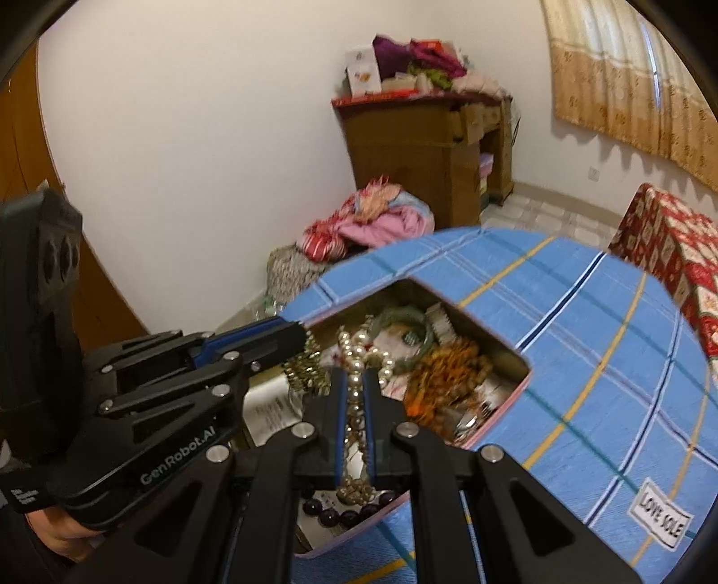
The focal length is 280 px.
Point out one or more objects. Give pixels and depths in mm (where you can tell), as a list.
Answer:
- pearl strand [354, 382]
- blue checked cloth [583, 337]: 200 mm
- open box [516, 387]
- green bangle [404, 318]

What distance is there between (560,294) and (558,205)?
79.17 inches

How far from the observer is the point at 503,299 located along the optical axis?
261 millimetres

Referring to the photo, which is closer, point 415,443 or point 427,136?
point 415,443

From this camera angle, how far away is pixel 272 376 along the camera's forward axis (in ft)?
0.77

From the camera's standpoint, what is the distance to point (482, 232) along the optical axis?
0.35 metres

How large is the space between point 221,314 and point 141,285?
0.40 metres

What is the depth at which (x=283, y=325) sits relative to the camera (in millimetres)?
141

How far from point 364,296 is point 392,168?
113.5 centimetres

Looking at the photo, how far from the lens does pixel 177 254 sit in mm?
897

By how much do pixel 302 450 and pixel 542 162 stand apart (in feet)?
7.45

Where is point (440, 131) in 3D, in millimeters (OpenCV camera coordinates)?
(355, -688, 886)

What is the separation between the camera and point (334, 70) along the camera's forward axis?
98.0cm

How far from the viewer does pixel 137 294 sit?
0.82 m

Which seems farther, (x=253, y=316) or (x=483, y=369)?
(x=253, y=316)

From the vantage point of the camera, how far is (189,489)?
51 mm

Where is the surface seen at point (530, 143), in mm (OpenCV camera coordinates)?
(1311, -1188, 1424)

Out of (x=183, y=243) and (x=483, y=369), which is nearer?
(x=483, y=369)
